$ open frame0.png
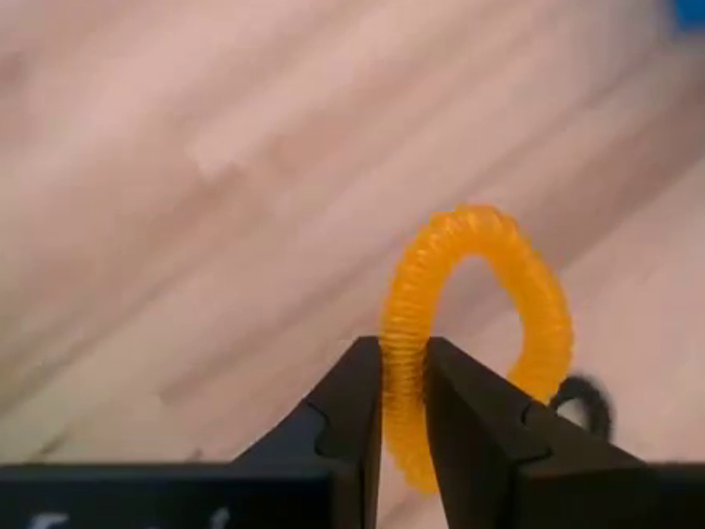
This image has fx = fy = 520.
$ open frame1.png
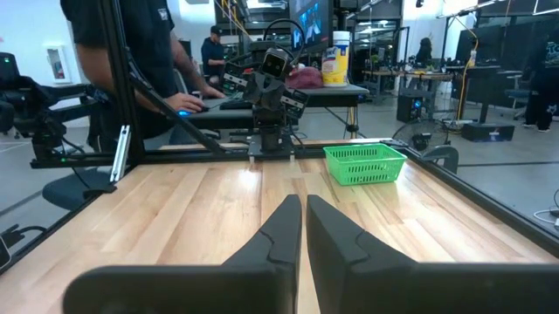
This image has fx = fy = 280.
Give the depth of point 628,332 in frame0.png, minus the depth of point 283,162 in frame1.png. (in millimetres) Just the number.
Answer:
-525
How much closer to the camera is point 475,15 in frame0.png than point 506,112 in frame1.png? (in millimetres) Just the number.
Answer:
4919
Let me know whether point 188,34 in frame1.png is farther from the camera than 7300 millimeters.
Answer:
no
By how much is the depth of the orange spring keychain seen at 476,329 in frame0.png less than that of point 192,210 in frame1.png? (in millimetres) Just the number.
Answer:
294
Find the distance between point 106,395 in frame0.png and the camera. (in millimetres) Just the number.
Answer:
208
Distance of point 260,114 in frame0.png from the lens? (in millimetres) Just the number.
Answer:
221
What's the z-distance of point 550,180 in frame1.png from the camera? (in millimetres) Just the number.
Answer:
2585
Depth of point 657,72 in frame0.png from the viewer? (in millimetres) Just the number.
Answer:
230
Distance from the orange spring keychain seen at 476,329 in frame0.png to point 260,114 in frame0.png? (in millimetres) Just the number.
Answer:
128
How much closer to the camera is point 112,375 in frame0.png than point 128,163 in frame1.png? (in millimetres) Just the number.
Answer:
534
